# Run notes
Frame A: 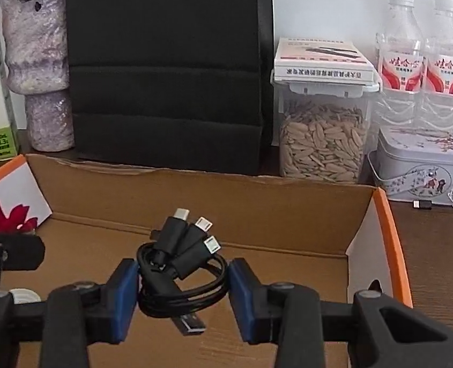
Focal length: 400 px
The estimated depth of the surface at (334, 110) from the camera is 414 millimetres.
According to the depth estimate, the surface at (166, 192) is 335 millimetres from the camera.
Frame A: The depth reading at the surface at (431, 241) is 348 millimetres.
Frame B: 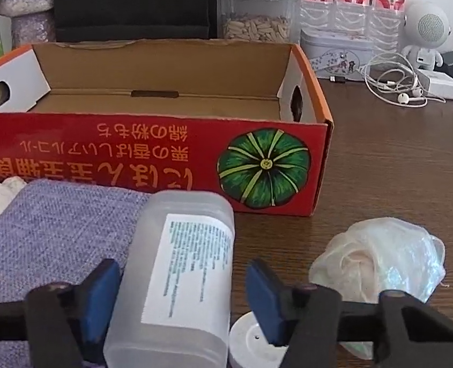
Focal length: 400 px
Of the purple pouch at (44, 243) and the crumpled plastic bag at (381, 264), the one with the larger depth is the purple pouch.
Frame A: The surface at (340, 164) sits 434 millimetres from the camera.
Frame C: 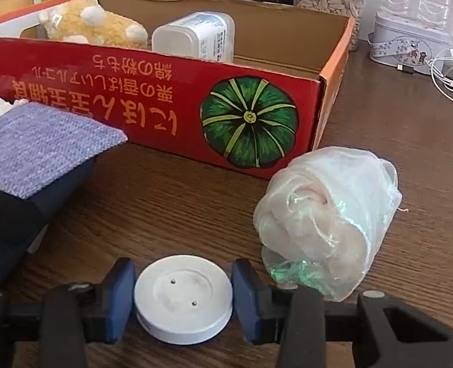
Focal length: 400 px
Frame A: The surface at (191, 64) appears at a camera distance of 434 millimetres.
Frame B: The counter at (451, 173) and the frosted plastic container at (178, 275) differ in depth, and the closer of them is the frosted plastic container.
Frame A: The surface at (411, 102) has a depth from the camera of 448 millimetres.
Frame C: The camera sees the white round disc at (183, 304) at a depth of 139 millimetres.
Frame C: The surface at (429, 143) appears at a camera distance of 310 millimetres.
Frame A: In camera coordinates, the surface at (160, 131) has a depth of 478 millimetres.
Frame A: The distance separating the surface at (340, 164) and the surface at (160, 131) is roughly 216 millimetres.
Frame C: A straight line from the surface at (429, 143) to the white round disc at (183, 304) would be 267 millimetres long.
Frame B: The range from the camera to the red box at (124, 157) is 254 millimetres.
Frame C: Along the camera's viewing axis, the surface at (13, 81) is 282 millimetres out.
